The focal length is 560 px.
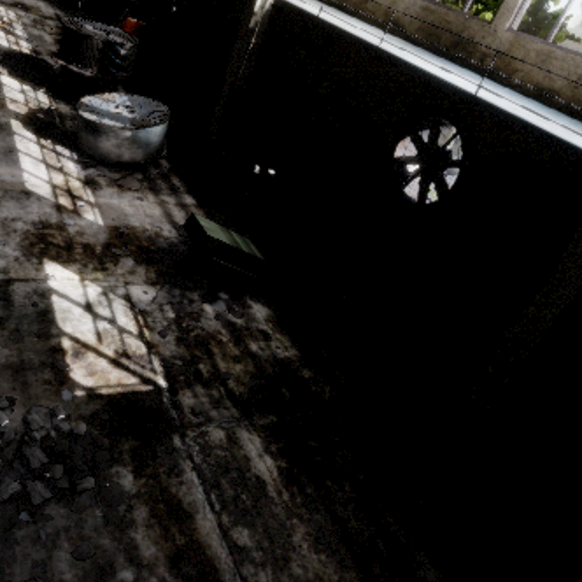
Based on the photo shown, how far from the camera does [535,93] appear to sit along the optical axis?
429 inches

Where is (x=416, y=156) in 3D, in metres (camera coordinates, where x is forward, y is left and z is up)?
(13.09, -2.77, 3.08)

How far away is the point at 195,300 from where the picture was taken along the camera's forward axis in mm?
8903

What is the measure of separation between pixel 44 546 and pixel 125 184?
7922mm

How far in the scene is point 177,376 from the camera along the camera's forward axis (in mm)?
7391

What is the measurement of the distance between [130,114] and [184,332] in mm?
6143

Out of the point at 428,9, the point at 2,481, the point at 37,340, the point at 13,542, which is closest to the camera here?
the point at 13,542

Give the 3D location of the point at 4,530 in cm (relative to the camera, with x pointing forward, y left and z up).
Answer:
(493, 262, -217)

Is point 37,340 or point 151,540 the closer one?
point 151,540

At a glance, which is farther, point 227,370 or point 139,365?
point 227,370

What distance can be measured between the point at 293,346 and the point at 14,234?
483cm

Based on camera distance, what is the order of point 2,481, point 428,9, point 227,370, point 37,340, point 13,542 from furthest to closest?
1. point 428,9
2. point 227,370
3. point 37,340
4. point 2,481
5. point 13,542

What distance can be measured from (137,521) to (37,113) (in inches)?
429

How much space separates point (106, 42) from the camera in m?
13.7

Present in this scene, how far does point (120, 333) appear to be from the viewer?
7.61 m

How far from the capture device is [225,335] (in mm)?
8472

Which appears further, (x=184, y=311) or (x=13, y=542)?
(x=184, y=311)

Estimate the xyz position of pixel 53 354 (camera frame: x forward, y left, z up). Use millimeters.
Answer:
(6824, 3021, -808)

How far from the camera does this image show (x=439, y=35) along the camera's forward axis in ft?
41.5

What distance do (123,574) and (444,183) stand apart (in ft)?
33.6

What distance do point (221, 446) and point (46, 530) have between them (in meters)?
2.21

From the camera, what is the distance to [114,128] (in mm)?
11251

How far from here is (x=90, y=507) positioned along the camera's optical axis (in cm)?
544
